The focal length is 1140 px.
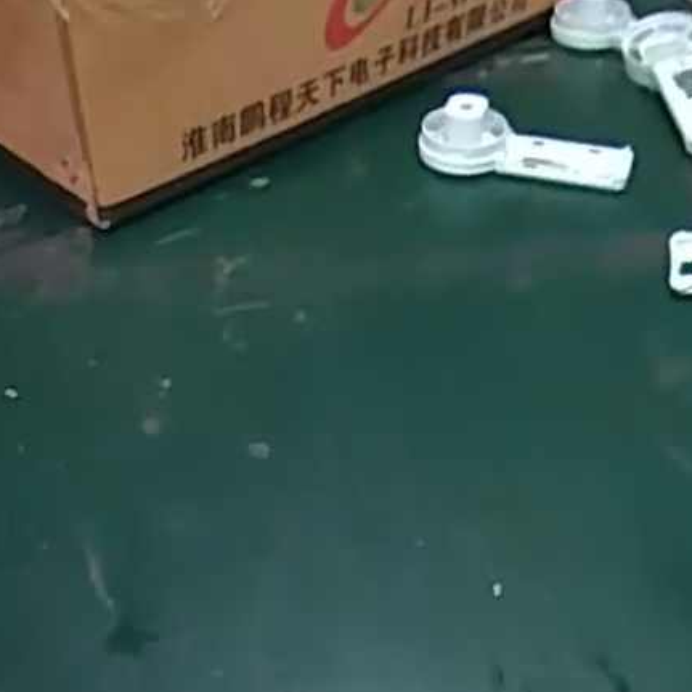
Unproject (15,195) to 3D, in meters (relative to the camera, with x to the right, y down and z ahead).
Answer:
(-0.159, -0.073, 0.533)

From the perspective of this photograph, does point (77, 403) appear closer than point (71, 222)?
Yes

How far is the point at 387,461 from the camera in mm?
397

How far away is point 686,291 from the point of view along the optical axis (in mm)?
463

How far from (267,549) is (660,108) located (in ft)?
1.143

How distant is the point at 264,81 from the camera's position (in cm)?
51.5

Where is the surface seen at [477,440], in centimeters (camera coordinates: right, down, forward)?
(4.4, 3.2, 40.1)

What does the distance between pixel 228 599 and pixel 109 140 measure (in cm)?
22.5

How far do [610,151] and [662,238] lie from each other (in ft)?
0.223

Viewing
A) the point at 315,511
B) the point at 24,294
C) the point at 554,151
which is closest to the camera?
the point at 315,511

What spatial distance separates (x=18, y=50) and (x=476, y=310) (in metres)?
0.220

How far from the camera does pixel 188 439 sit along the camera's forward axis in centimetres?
40.3

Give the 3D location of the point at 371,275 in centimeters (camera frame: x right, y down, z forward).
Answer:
(1.0, -3.0, 47.7)

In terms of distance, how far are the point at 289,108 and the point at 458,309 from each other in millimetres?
143

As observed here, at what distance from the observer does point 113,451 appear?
395 mm

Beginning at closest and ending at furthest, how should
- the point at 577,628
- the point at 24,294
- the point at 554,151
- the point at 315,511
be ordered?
the point at 577,628
the point at 315,511
the point at 24,294
the point at 554,151

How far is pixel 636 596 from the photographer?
0.353m

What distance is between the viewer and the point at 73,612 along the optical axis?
34.2 cm

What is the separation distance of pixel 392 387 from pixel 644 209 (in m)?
0.161

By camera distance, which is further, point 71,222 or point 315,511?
point 71,222

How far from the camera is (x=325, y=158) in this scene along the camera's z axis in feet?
1.825

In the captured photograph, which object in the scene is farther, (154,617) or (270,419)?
(270,419)

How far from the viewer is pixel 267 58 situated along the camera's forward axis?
1.671ft
